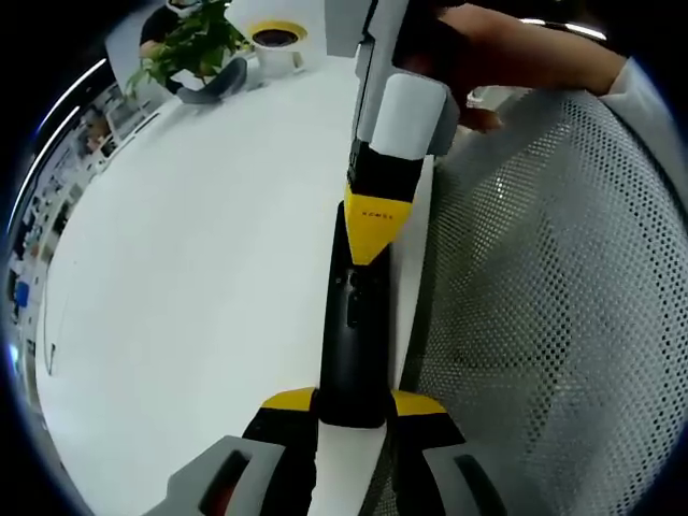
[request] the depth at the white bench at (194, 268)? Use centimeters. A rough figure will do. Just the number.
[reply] 16
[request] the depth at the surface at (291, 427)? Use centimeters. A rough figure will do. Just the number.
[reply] 7
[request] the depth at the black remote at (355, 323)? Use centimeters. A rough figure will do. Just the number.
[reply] 13
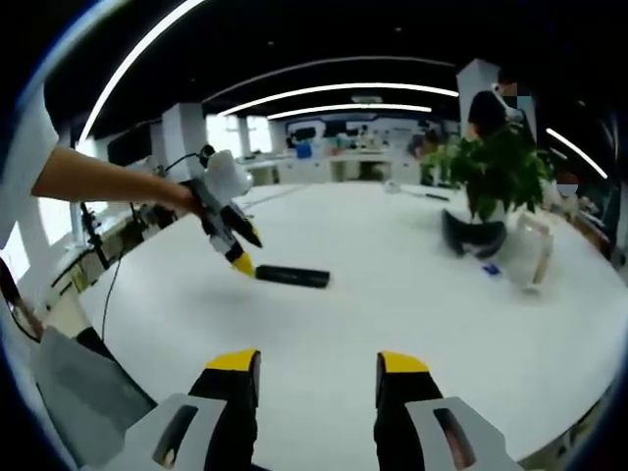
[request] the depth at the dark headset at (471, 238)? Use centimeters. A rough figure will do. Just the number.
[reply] 38
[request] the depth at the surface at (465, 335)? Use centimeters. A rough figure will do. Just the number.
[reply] 22
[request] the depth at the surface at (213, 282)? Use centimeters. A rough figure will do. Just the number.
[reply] 39
